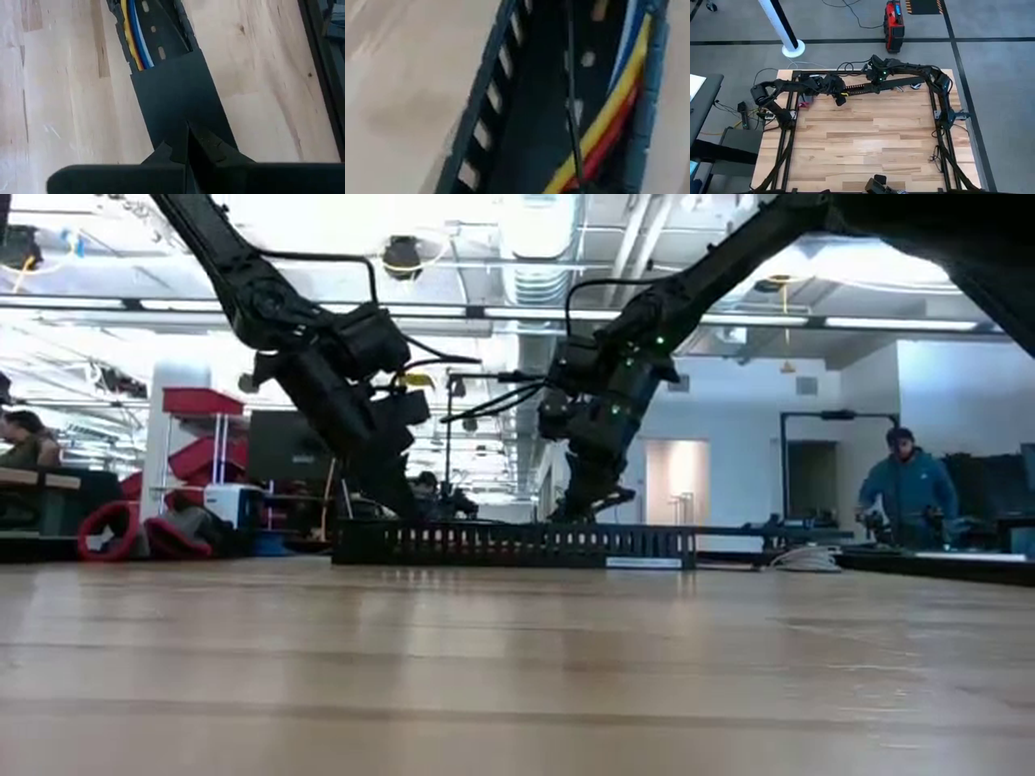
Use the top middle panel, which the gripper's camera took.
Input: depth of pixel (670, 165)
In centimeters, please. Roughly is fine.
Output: Around 13 cm
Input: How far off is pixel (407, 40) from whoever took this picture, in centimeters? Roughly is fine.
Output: Around 16 cm
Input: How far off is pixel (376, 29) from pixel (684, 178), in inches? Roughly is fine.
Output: Around 5 in
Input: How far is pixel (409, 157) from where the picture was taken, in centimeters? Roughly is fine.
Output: Around 15 cm
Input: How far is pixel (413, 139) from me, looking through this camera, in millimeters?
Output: Around 148 mm
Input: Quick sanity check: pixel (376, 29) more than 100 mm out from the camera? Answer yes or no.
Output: Yes
